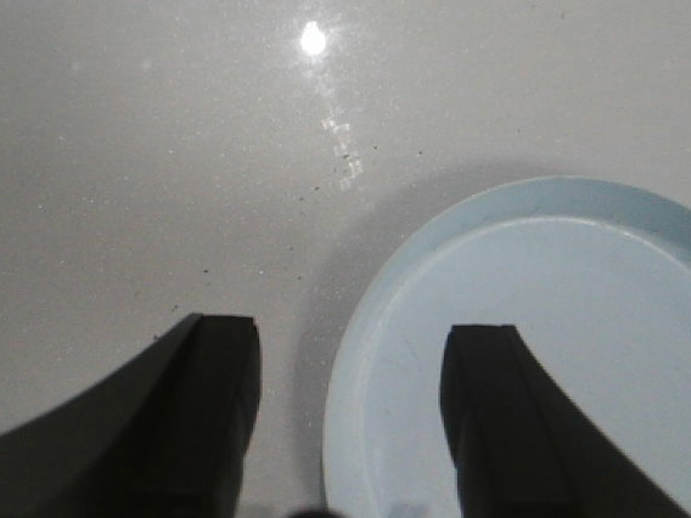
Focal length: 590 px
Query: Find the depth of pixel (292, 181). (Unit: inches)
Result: 9.2 in
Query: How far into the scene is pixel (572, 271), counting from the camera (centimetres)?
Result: 23.5 cm
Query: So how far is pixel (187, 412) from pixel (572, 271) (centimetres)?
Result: 18.4 cm
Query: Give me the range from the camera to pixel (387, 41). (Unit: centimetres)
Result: 24.5 cm
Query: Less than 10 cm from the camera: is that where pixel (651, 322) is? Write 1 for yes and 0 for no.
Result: 0
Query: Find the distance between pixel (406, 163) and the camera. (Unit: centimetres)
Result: 23.8 cm
